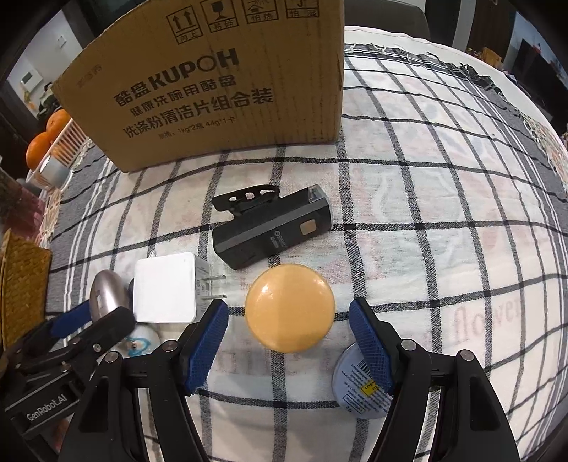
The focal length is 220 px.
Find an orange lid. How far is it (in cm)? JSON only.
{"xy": [289, 307], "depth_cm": 9.1}
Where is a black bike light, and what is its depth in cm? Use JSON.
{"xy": [272, 230], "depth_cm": 11.9}
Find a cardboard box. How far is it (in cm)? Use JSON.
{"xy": [212, 85], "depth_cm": 10.7}
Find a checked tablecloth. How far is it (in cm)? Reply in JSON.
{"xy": [426, 177], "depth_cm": 14.7}
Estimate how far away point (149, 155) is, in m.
0.167
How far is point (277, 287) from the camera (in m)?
0.094
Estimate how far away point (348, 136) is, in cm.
16.9
